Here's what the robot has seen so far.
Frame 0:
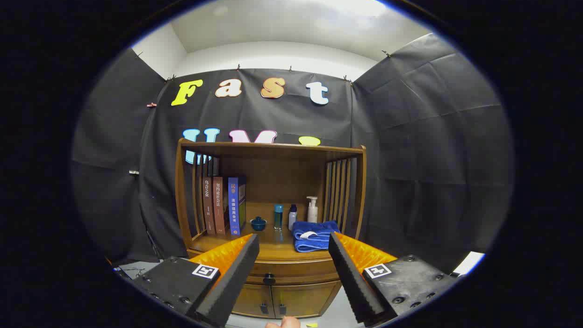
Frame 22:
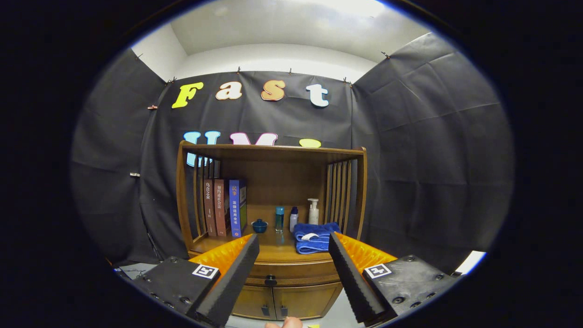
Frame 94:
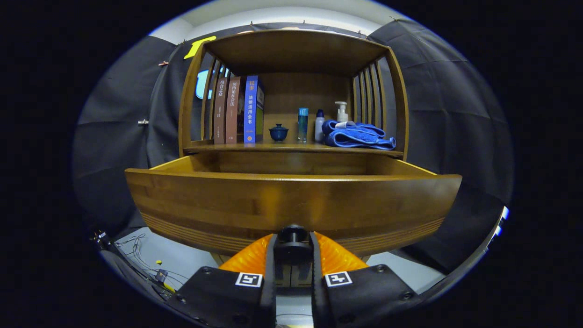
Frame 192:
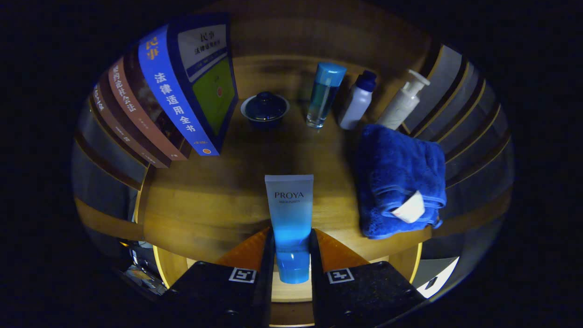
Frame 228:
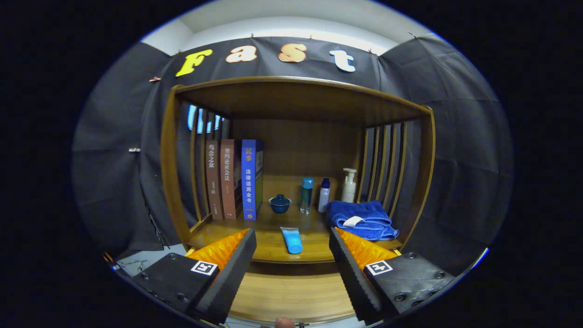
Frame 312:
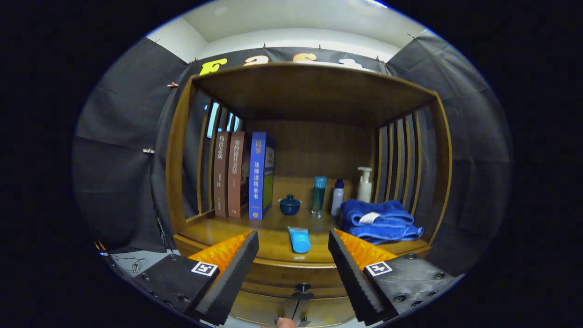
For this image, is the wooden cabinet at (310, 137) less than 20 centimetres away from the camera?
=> no
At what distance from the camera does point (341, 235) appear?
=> 12.1 centimetres
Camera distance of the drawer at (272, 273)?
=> 18.9 centimetres
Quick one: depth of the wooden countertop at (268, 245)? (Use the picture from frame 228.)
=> 30.1 centimetres
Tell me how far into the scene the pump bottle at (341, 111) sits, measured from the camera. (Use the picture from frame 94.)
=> 52.2 centimetres
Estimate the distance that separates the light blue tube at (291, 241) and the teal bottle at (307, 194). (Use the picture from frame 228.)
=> 22.1 centimetres
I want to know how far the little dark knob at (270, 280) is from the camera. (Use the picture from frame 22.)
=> 33.4 centimetres
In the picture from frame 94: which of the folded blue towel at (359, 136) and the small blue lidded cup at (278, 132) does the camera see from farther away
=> the small blue lidded cup
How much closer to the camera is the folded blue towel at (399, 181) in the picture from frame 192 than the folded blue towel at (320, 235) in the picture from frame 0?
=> 30.8 centimetres
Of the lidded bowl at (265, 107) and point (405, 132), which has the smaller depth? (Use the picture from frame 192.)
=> the lidded bowl at (265, 107)
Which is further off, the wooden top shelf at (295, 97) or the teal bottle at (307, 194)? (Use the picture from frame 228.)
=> the teal bottle
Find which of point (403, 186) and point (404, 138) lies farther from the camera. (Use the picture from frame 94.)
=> point (404, 138)
